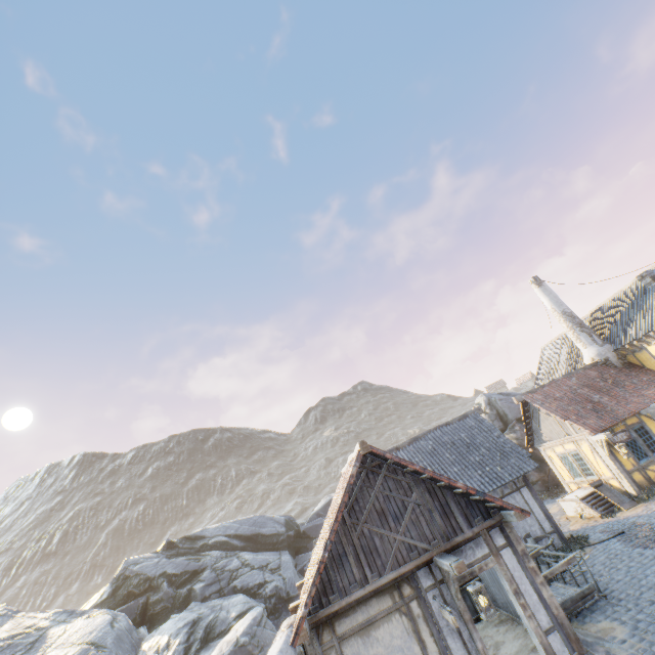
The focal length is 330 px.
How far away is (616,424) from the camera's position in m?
15.6

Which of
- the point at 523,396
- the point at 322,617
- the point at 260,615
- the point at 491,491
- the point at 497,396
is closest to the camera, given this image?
the point at 322,617

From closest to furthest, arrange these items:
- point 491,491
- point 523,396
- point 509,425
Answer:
point 491,491, point 523,396, point 509,425

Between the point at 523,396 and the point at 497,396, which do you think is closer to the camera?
the point at 523,396

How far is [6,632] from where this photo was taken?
14.7 meters

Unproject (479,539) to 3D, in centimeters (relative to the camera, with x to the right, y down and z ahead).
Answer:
(393, 549, 847)

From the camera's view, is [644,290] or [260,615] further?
[644,290]

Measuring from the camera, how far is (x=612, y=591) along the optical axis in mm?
9164

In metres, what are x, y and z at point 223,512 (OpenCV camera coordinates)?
(-22.98, 40.86, 72.44)

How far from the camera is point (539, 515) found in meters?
13.4

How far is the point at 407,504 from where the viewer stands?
338 inches

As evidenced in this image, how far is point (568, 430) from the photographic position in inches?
648

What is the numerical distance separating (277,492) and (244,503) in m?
8.81

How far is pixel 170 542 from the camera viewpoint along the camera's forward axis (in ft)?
78.2

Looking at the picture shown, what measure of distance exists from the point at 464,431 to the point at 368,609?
33.2ft

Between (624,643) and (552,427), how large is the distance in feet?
38.1

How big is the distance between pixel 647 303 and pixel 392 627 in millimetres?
20619

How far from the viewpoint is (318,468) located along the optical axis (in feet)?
262

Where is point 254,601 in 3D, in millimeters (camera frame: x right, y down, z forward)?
(-3840, 14368, 17188)

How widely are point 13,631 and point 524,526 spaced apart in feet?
74.6

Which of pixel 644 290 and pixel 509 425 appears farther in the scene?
pixel 509 425

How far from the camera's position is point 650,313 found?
1725cm

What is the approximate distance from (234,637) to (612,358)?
77.4 feet
